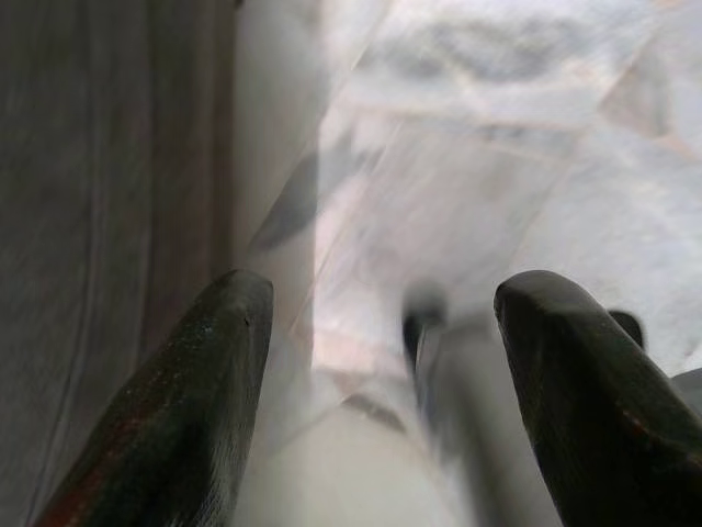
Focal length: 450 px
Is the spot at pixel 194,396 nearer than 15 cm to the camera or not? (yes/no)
yes

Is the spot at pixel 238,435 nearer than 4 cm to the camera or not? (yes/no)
no

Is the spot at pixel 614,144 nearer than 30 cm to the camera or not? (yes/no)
no

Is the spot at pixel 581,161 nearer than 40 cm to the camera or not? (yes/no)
no

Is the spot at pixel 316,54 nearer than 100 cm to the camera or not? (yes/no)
yes

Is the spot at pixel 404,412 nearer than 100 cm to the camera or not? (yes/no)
yes

